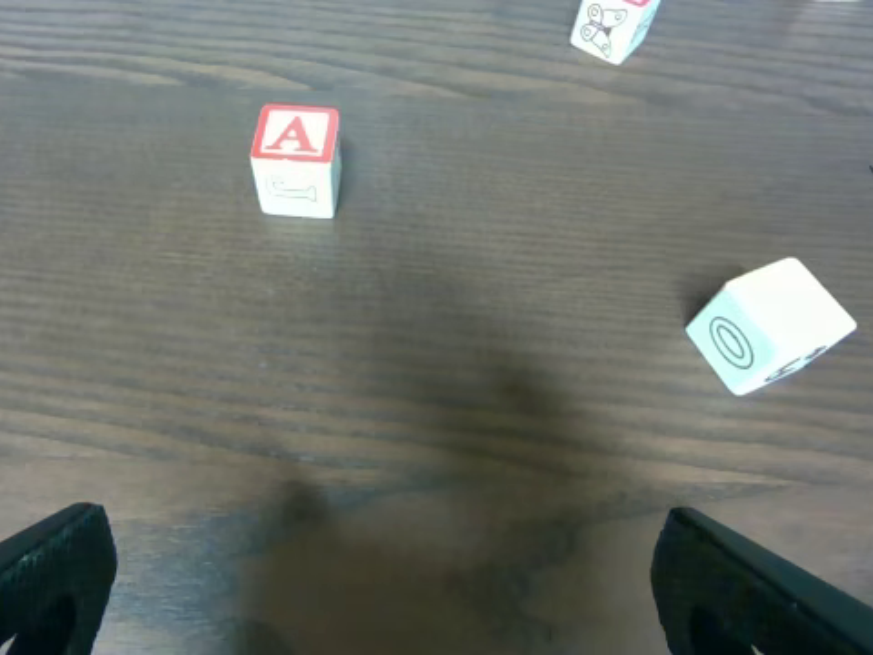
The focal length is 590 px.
Query: Is the block @ (772, 321) past the 24 centimetres mark from the gripper's fingertips when measured in a straight line?
[a] Yes
[b] No
Result: b
Query: After a forward step of 20 centimetres, would the gripper's fingertips sit beyond the cube @ (612, 26)?
[a] No
[b] Yes
Result: a
Query: Against the block @ (772, 321), is the cube @ (612, 26) positioned right or left in this shot?
[a] left
[b] right
Result: a
